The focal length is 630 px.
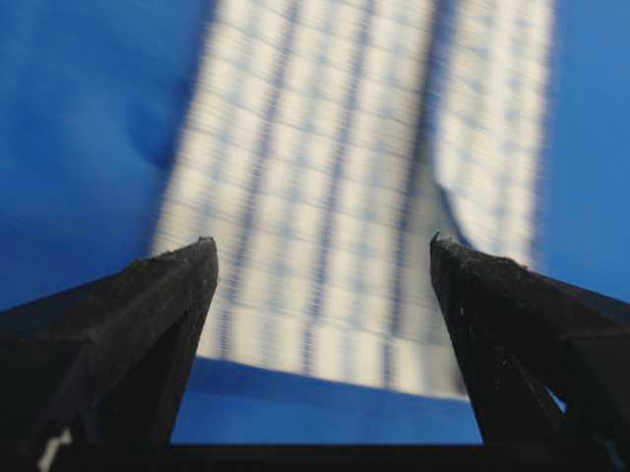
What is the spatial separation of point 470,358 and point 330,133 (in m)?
0.114

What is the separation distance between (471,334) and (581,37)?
0.182m

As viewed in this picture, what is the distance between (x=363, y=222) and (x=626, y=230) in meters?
0.113

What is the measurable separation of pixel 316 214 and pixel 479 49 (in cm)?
9.8

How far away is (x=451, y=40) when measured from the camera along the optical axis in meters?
0.249

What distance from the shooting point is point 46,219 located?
0.664 ft

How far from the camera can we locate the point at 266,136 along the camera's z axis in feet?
0.734

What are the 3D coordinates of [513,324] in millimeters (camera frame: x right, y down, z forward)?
(35, 16, 105)

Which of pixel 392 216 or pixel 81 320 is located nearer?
pixel 81 320

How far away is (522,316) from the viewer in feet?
0.332

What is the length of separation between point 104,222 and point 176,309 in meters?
0.095

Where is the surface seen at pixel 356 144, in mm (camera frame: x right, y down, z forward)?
(20, -33, 232)

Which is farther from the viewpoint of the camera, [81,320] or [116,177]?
[116,177]

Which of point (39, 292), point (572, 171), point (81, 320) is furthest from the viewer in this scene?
point (572, 171)

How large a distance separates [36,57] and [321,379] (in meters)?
0.146

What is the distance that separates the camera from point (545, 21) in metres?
0.261

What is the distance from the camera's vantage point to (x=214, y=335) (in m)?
0.207

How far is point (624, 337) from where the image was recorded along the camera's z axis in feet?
0.282

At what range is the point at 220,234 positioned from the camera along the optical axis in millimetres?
214

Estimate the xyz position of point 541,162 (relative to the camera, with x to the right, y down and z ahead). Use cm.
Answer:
(9.5, -2.8, 25.0)

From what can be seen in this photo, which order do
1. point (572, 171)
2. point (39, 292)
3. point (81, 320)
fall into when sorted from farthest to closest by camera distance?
point (572, 171) → point (39, 292) → point (81, 320)

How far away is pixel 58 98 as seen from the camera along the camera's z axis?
0.688ft

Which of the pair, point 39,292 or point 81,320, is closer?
point 81,320
